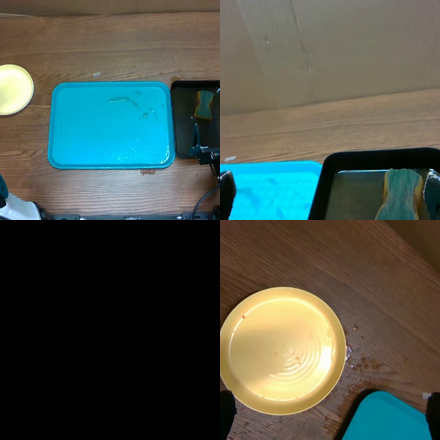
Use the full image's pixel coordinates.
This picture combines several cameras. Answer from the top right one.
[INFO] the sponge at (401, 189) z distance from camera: 0.263 m
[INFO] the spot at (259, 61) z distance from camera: 0.619 m
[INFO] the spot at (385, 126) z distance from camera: 0.457 m
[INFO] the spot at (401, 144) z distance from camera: 0.388 m
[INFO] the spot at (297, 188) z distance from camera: 0.338 m
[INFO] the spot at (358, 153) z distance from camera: 0.329 m
